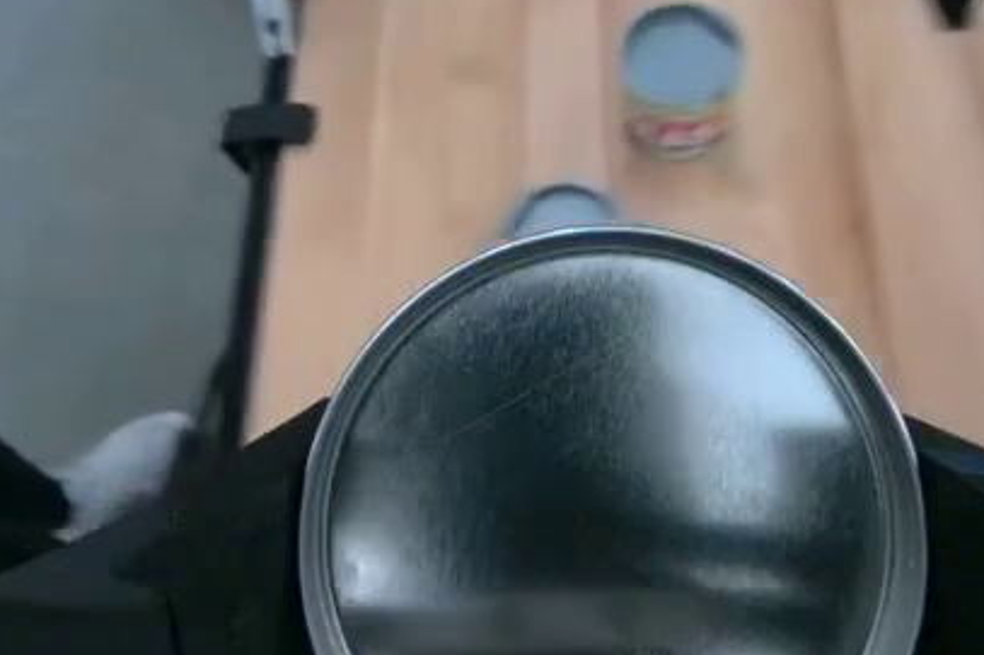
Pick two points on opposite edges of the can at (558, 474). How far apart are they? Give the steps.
True size ≈ 6.6 cm
Endpoints: (308, 474), (915, 474)
Apparent size = 915 - 308 = 607 px
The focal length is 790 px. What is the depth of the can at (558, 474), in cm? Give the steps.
Distance = focal length * true size / apparent size = 790 * 6.6 / 607 = 8.6 cm
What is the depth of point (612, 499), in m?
0.088
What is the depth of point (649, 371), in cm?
9.1
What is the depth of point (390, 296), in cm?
43.6
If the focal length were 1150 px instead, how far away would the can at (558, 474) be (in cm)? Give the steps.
Distance = focal length * true size / apparent size = 1150 * 6.6 / 607 = 12.5 cm
